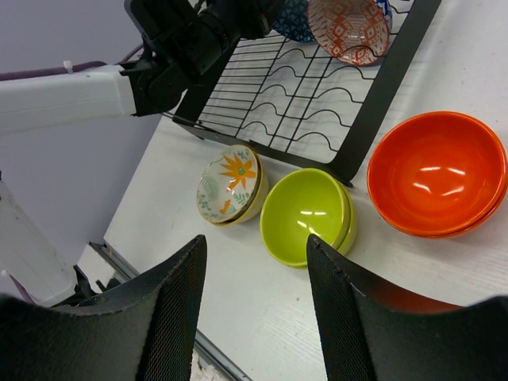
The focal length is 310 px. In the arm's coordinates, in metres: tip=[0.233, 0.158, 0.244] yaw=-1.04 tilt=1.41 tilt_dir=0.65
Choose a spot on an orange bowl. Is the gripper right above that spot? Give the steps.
Orange bowl: pixel (436, 175)
Where the gripper would land: (407, 299)
Error right in the image ≈ 0.061 m
Error up in the image ≈ 0.104 m
Image right, in the arm's axes = (cos(yaw), sin(yaw)) = (cos(-1.04), sin(-1.04)) = (0.506, -0.862)
Image up, in the arm's axes = (-sin(yaw), cos(yaw)) = (0.862, 0.506)
Move = error right * image right + error up * image up = 0.061 * (0.506, -0.862) + 0.104 * (0.862, 0.506) = (0.121, 0.000) m
Goal = tip + move = (0.233, 0.158) + (0.121, 0.000) = (0.354, 0.158) m
Distance to move = sqrt(0.121^2 + 0.000^2) = 0.121 m
Lined up (within 0.02 m)? 0.121 >= 0.02, so no
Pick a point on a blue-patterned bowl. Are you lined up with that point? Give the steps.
Blue-patterned bowl: pixel (291, 24)
Where the gripper would land: (407, 299)
Error right in the image ≈ -0.061 m
Error up in the image ≈ 0.412 m
Image right, in the arm's axes = (cos(yaw), sin(yaw)) = (cos(-1.04), sin(-1.04)) = (0.506, -0.862)
Image up, in the arm's axes = (-sin(yaw), cos(yaw)) = (0.862, 0.506)
Move = error right * image right + error up * image up = -0.061 * (0.506, -0.862) + 0.412 * (0.862, 0.506) = (0.324, 0.261) m
Goal = tip + move = (0.233, 0.158) + (0.324, 0.261) = (0.557, 0.419) m
Distance to move = sqrt(0.324^2 + 0.261^2) = 0.416 m
Lined up (within 0.02 m)? 0.416 >= 0.02, so no
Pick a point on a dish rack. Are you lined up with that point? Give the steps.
Dish rack: pixel (275, 95)
Where the gripper would land: (407, 299)
Error right in the image ≈ -0.131 m
Error up in the image ≈ 0.341 m
Image right, in the arm's axes = (cos(yaw), sin(yaw)) = (cos(-1.04), sin(-1.04)) = (0.506, -0.862)
Image up, in the arm's axes = (-sin(yaw), cos(yaw)) = (0.862, 0.506)
Move = error right * image right + error up * image up = -0.131 * (0.506, -0.862) + 0.341 * (0.862, 0.506) = (0.228, 0.285) m
Goal = tip + move = (0.233, 0.158) + (0.228, 0.285) = (0.461, 0.443) m
Distance to move = sqrt(0.228^2 + 0.285^2) = 0.365 m
Lined up (within 0.02 m)? 0.365 >= 0.02, so no
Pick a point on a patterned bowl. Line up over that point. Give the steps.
Patterned bowl: pixel (352, 29)
Where the gripper would land: (407, 299)
Error right in the image ≈ 0.017 m (as if seen from straight overhead; perspective puts the point's pixel left of the landing spot)
Error up in the image ≈ 0.365 m
Image right, in the arm's axes = (cos(yaw), sin(yaw)) = (cos(-1.04), sin(-1.04)) = (0.506, -0.862)
Image up, in the arm's axes = (-sin(yaw), cos(yaw)) = (0.862, 0.506)
Move = error right * image right + error up * image up = 0.017 * (0.506, -0.862) + 0.365 * (0.862, 0.506) = (0.323, 0.170) m
Goal = tip + move = (0.233, 0.158) + (0.323, 0.170) = (0.556, 0.328) m
Distance to move = sqrt(0.323^2 + 0.170^2) = 0.365 m
Lined up already (within 0.02 m)? 0.365 >= 0.02, so no
